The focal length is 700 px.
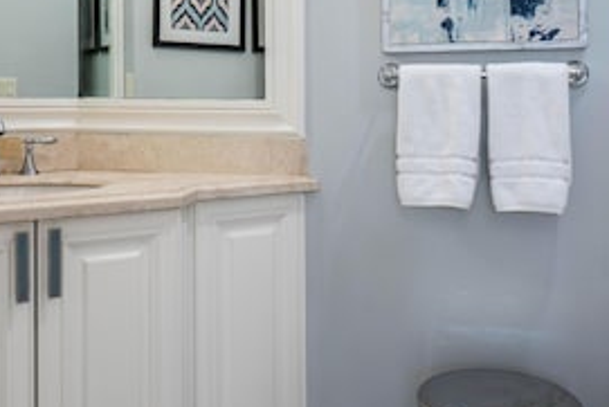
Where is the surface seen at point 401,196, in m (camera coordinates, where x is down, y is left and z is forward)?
(-0.02, -0.24, 1.74)

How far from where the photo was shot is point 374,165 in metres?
1.84

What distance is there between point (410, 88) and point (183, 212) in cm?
63

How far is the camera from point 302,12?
1.81 metres

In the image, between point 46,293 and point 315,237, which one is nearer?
point 46,293

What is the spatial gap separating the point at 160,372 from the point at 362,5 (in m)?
1.03

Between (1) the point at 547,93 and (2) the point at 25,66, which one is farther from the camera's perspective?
(2) the point at 25,66

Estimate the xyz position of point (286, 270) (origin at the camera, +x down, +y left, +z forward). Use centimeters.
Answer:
(17, 5, 185)

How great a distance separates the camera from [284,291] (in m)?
1.86

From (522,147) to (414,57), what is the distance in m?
0.36

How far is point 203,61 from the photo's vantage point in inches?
76.1

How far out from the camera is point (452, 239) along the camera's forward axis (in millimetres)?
1817

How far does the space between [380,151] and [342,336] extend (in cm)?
51

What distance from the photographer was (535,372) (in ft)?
5.95

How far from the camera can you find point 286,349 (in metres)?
1.88

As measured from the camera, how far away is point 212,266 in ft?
5.63

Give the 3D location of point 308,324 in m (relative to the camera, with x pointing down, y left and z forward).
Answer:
(0.32, -0.01, 1.93)

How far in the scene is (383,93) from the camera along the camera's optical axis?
181 centimetres

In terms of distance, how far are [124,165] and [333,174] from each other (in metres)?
0.60

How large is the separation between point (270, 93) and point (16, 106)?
0.73m
